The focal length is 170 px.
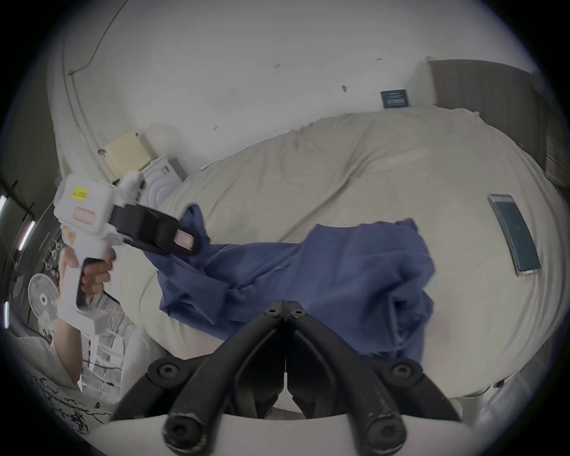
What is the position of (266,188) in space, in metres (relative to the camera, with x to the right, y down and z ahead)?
(-0.052, -0.111, 0.459)

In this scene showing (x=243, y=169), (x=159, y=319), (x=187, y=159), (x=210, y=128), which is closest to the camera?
(x=159, y=319)

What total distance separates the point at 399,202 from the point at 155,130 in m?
2.00

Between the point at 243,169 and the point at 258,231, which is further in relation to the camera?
the point at 243,169

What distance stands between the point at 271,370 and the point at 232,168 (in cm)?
85.1

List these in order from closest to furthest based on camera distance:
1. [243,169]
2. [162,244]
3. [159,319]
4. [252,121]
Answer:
[162,244] < [159,319] < [243,169] < [252,121]

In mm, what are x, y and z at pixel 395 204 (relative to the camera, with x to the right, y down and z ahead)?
(186, -41, 244)

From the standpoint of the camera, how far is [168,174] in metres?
1.29

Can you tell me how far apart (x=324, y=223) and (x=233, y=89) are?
3.949ft

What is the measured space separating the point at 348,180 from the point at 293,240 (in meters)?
0.17

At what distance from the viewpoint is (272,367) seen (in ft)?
0.22

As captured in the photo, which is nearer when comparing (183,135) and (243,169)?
(243,169)

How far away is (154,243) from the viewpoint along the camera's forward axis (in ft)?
0.52

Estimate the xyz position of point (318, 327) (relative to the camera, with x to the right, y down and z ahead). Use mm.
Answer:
(16, 48, 71)

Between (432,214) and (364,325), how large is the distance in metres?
0.21

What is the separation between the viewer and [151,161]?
1.30 metres

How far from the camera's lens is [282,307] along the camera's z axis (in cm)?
9.4

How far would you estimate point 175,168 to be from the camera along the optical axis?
1.51 meters

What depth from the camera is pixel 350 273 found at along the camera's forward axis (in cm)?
15.3

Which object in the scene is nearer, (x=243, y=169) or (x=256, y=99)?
(x=243, y=169)

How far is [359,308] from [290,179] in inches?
14.62

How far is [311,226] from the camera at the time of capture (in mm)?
290

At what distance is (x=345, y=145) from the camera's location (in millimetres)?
465
